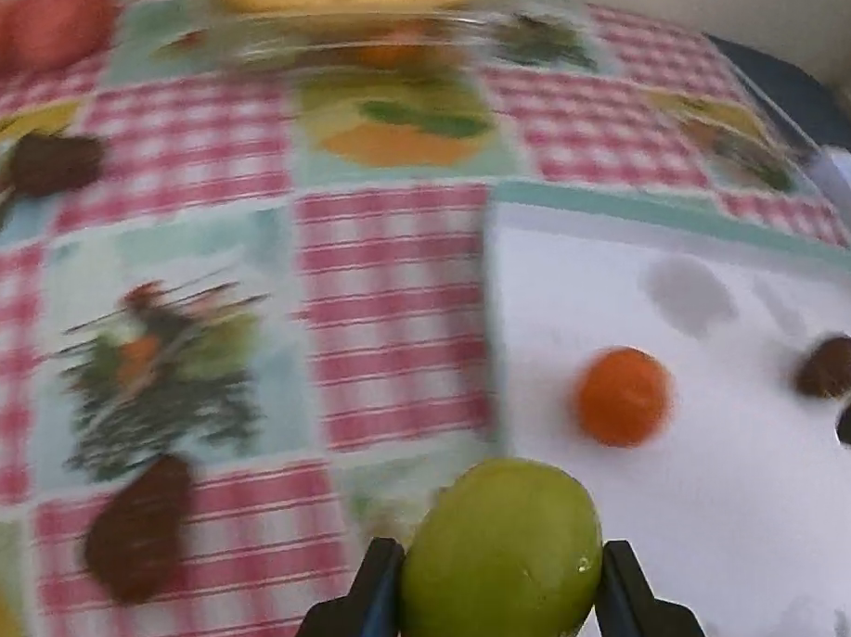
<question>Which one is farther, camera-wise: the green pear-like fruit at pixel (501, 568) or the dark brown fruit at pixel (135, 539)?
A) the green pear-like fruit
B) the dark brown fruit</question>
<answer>B</answer>
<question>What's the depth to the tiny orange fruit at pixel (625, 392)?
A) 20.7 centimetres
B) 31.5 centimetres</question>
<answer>A</answer>
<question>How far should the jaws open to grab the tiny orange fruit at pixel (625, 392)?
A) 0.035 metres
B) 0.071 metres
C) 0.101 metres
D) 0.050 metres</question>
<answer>A</answer>
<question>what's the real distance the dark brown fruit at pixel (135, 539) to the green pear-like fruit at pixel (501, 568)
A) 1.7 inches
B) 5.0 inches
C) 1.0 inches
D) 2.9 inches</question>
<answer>B</answer>
